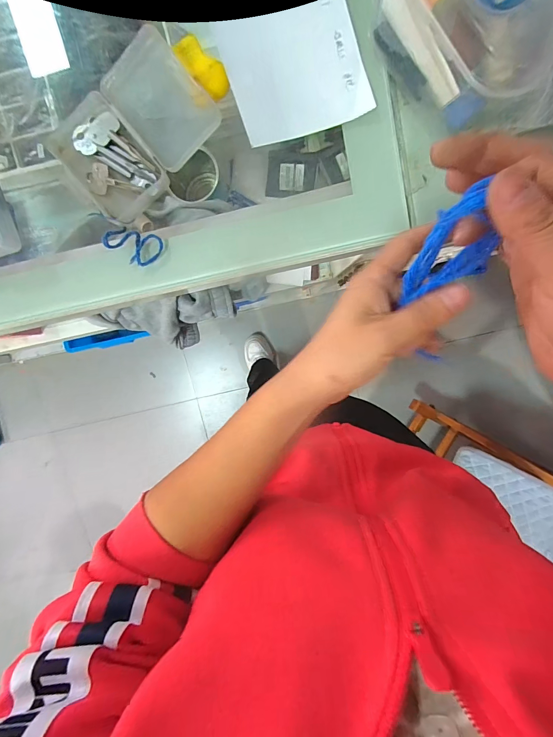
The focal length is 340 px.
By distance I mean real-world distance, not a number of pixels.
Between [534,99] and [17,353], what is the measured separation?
148.5 cm

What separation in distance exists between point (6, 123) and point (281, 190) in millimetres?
446

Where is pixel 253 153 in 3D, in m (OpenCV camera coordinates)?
(-0.039, -0.367, 0.571)

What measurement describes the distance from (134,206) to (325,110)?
7.69 inches

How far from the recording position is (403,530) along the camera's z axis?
20.6 cm

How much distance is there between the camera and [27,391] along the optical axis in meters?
1.368

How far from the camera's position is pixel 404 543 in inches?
7.62

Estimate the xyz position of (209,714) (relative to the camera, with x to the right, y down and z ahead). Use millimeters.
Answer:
(-26, 134, 129)

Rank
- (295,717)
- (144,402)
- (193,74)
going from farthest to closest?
(144,402)
(193,74)
(295,717)

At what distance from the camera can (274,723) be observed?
0.127 meters

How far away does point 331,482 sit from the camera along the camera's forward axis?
0.992 feet

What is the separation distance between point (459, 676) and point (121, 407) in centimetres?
184.0

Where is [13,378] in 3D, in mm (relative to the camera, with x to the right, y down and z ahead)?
(-1026, 39, 1309)

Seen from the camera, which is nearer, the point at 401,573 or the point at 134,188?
the point at 401,573

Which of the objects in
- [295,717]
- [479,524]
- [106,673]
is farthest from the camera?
[479,524]

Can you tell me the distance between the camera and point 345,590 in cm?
16.6

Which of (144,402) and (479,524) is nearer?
(479,524)

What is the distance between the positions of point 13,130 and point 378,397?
1.123 metres

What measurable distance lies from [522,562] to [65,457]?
183.3cm

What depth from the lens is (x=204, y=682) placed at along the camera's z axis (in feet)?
0.450

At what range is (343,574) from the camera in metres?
0.174

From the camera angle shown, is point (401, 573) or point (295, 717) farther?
point (401, 573)

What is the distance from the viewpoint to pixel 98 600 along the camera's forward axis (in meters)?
0.199
